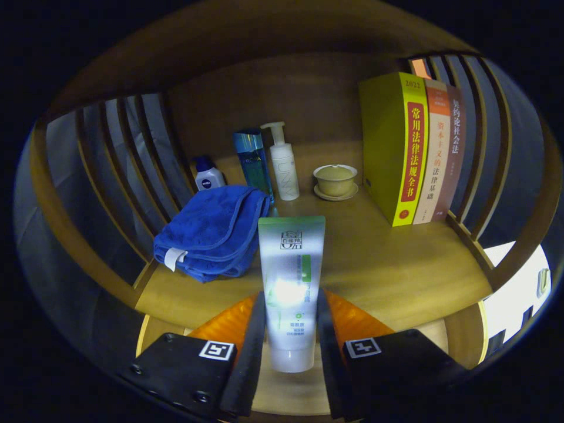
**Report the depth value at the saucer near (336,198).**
35.7 centimetres.

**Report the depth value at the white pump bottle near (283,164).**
35.6 centimetres.

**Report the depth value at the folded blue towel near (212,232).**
24.8 centimetres.

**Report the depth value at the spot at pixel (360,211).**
33.3 centimetres.

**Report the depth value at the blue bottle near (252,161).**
33.6 centimetres.

